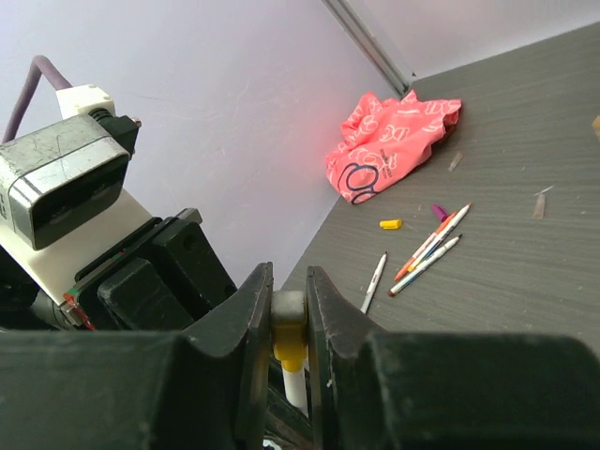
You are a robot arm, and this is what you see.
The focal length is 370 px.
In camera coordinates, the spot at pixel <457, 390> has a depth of 0.031 m.
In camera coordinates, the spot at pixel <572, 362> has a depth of 0.033 m.
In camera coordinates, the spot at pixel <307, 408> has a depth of 0.157 m.
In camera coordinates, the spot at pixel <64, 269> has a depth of 0.149 m.
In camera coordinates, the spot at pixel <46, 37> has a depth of 0.588 m.
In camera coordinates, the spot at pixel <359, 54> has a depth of 0.900 m.
